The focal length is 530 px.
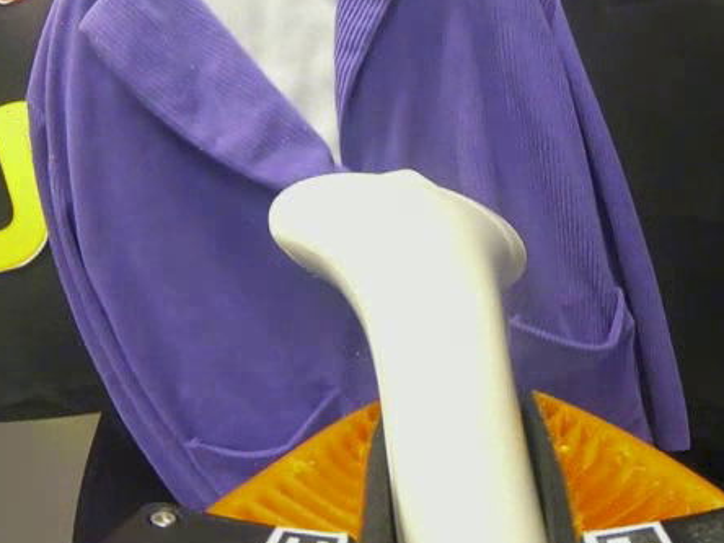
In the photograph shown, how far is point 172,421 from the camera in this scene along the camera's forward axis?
0.34m

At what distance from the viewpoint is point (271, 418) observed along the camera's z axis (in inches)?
13.15

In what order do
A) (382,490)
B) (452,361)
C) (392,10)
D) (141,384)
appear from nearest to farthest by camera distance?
1. (382,490)
2. (452,361)
3. (392,10)
4. (141,384)

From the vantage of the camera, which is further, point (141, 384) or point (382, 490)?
point (141, 384)

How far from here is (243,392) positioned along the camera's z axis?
0.33 m

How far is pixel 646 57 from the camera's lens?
66.8 centimetres

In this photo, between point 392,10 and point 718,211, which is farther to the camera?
point 718,211

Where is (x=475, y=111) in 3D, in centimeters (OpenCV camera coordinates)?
(6.3, -10.3, 28.5)

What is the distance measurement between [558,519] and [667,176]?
80.2 cm

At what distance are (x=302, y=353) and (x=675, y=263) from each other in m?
0.71

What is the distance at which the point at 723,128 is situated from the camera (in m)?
0.58

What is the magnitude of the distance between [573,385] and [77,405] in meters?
0.93

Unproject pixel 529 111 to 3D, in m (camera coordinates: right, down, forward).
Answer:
(0.099, -0.108, 0.293)

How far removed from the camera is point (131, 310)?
31.0 cm

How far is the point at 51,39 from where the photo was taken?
270mm

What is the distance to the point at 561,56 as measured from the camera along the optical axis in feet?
0.97

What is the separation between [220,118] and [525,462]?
23.7 centimetres

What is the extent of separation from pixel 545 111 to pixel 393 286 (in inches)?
8.39

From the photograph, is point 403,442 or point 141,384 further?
point 141,384

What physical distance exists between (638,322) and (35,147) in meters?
0.43

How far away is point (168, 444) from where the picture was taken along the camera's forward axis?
347 mm

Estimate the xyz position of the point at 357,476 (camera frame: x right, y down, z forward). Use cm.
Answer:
(-0.3, 5.3, 11.2)

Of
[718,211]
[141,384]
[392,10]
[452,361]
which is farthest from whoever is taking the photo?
[718,211]
